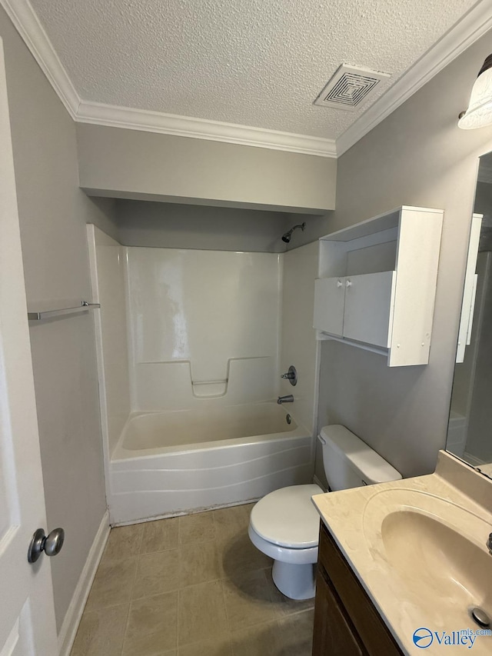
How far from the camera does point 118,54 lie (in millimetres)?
1088

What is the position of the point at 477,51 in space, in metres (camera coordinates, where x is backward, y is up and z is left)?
(-0.95, 0.94, -0.79)

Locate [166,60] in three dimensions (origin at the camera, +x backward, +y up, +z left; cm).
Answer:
(-111, 107, 32)

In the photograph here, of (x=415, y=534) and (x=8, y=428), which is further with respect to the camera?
(x=415, y=534)

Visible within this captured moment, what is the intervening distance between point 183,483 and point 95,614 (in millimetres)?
724

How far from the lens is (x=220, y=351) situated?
278 centimetres

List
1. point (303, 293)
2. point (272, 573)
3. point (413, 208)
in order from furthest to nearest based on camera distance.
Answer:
point (303, 293), point (272, 573), point (413, 208)

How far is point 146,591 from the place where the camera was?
1.47m

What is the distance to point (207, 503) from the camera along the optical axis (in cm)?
201

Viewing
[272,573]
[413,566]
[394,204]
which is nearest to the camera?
[413,566]

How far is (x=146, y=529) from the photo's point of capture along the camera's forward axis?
6.08ft

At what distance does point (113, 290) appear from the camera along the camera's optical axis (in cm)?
209

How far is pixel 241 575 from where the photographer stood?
156cm

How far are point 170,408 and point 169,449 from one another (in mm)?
777

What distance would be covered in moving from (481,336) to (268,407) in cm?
209

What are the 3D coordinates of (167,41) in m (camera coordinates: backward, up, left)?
(-1.03, 1.06, 0.29)

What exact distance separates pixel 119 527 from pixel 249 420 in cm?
134

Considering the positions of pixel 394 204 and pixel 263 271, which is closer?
pixel 394 204

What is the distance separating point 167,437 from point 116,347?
981 mm

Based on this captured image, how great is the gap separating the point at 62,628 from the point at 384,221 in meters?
2.26

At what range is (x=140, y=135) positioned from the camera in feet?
4.88

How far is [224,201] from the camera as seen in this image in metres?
1.65

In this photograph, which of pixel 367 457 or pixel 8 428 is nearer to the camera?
pixel 8 428
